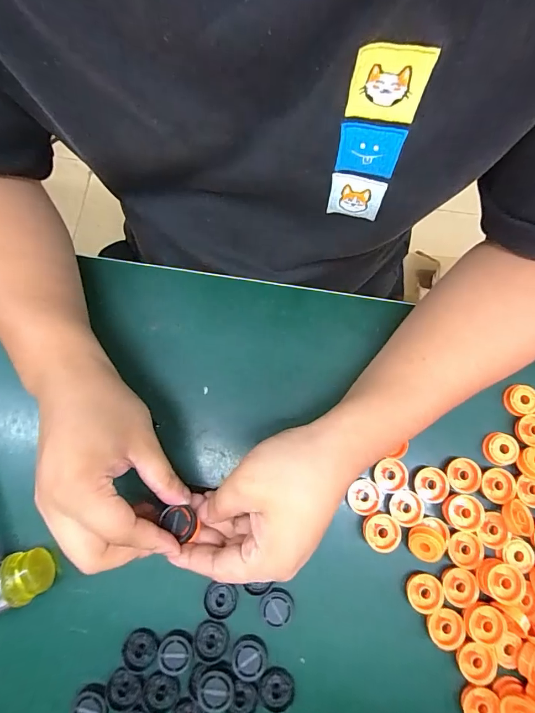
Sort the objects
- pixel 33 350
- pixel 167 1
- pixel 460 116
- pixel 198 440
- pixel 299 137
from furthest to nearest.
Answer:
pixel 198 440 → pixel 33 350 → pixel 299 137 → pixel 460 116 → pixel 167 1

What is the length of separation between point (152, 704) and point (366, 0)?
0.427m

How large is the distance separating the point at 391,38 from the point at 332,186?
0.097 m

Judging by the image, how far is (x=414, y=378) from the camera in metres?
0.248

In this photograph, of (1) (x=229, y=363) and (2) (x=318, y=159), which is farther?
(1) (x=229, y=363)

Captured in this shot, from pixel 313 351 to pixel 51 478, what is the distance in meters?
0.211

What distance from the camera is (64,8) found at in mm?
187

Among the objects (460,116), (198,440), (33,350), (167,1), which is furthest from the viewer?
(198,440)

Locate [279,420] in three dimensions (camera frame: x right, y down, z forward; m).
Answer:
(0.010, 0.052, 0.317)

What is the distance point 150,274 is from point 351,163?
196mm

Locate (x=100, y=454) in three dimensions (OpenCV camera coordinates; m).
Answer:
(-0.098, 0.057, 0.226)

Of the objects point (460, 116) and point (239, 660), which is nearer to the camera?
point (460, 116)

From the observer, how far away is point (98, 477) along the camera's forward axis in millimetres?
220

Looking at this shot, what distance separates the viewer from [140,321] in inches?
13.39

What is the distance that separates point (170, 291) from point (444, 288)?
0.226 metres

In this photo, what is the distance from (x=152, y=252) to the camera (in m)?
0.383

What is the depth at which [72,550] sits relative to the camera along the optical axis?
0.750 ft

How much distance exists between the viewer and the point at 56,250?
316 mm

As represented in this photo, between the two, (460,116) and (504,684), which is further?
(504,684)

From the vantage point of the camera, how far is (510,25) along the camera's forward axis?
0.506 feet

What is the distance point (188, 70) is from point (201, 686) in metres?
0.387

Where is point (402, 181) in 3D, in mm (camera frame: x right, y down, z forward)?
(85, -110, 242)

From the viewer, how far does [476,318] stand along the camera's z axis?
0.256 metres
